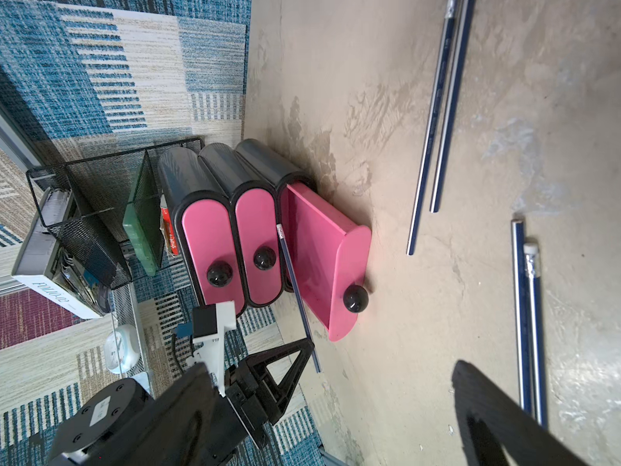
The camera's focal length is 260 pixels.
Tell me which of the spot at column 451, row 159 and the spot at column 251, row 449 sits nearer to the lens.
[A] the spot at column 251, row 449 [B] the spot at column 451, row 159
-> B
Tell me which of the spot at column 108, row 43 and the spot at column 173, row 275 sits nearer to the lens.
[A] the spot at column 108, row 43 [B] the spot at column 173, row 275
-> A
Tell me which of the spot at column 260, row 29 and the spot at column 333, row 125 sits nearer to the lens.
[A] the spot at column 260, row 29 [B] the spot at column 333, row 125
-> B
